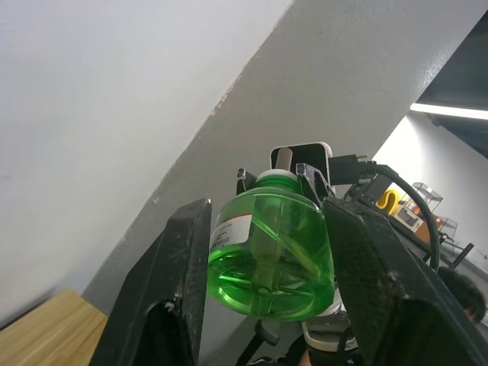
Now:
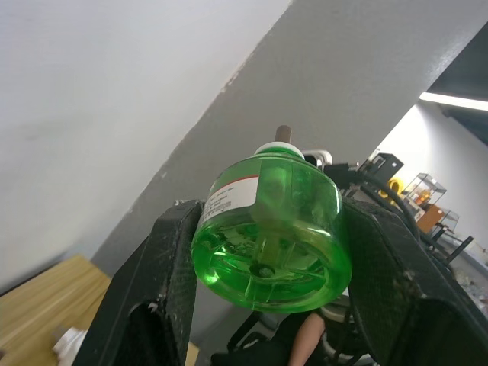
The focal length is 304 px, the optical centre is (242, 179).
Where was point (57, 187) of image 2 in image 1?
[41, 223]
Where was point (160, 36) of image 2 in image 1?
[143, 66]
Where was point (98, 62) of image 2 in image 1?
[78, 97]
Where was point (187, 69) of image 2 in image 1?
[174, 96]
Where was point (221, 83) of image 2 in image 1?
[210, 106]
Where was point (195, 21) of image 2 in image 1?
[179, 49]
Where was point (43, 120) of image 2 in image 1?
[20, 158]
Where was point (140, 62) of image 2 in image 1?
[124, 93]
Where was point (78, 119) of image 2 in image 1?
[59, 154]
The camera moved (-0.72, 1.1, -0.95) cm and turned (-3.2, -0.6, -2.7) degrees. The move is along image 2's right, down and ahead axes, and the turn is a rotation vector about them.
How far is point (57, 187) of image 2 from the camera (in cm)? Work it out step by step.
Match in image 1: (41, 223)
Lens distortion: small
Corrected for the turn = (41, 223) rotated by (3.2, 0.6, 2.7) degrees = (45, 196)
Disparity in x = 45 − 57 = -12 px
Pixels from centre = 45 − 242 = -197 px
Depth = (focal length × move right − pixels from centre × move ahead) / disparity = (304 × (-0.72) − (-197) × (-0.95)) / (-12) = (-218.88 − 187.15) / (-12) = -406.03 / (-12) = 33.8 cm
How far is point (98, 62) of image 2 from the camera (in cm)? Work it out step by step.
Match in image 1: (78, 97)
Lens distortion: small
Corrected for the turn = (78, 97) rotated by (3.2, 0.6, 2.7) degrees = (84, 71)
Disparity in x = 84 − 98 = -14 px
Pixels from centre = 84 − 242 = -158 px
Depth = (focal length × move right − pixels from centre × move ahead) / disparity = (304 × (-0.72) − (-158) × (-0.95)) / (-14) = (-218.88 − 150.1) / (-14) = -368.98 / (-14) = 26.4 cm
